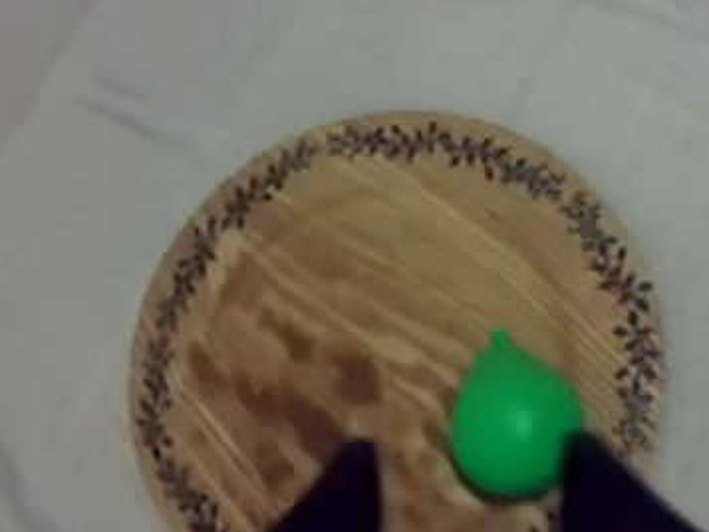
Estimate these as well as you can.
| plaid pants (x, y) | not in view |
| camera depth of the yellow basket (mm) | not in this picture |
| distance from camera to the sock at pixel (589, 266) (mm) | no sock in view |
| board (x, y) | (304, 308) |
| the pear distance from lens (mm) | 386 |
